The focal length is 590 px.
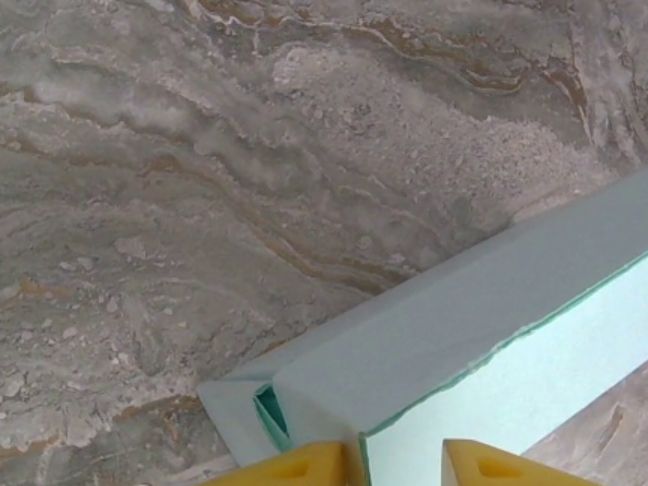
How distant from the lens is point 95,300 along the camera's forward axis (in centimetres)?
20.9

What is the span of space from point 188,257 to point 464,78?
155 mm

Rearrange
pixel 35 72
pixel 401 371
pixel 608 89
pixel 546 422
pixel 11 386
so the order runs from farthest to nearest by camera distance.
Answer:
pixel 608 89
pixel 35 72
pixel 11 386
pixel 546 422
pixel 401 371

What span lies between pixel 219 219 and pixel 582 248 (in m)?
0.14

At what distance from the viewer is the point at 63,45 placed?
0.23m

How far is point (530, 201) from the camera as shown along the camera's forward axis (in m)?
0.28

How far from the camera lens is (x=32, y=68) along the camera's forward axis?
0.22 m

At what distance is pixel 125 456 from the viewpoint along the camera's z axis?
0.20m

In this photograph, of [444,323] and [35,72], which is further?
[35,72]

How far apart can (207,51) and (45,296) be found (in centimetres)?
11.2

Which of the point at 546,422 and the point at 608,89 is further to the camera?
the point at 608,89

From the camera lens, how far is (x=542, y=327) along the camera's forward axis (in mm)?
114

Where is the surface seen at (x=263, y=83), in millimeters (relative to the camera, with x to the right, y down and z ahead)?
(-25, -66, 247)

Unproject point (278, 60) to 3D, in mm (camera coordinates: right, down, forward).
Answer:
(-19, -76, 251)

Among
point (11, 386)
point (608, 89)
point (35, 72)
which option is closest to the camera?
point (11, 386)

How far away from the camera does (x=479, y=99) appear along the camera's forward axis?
0.28 metres

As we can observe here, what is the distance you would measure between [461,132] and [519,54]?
0.201 ft

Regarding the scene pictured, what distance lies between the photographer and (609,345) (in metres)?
0.13

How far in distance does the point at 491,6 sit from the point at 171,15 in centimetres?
15.8

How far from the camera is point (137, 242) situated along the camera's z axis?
21.8 centimetres

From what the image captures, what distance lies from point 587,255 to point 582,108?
0.642 feet

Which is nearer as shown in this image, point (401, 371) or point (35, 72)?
point (401, 371)

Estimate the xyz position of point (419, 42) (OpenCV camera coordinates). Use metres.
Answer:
(0.045, -0.094, 0.276)
